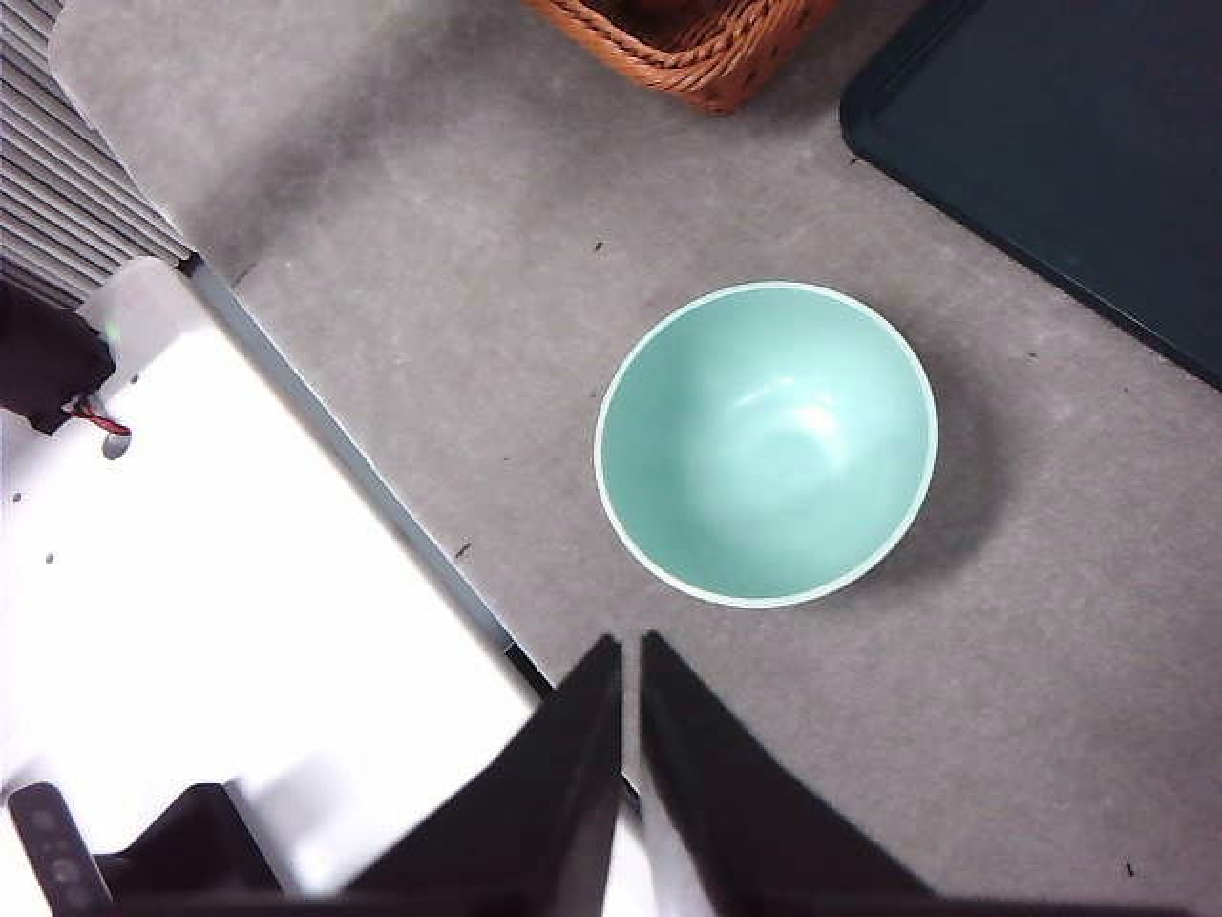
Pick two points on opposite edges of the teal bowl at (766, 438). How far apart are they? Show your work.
Physical size ≈ 12.5 cm
Opposite edges: (596, 444), (934, 444)
Size in pixels = 934 − 596 = 338 px
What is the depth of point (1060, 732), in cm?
29.2
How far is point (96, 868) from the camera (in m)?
0.340
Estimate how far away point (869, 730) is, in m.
0.311
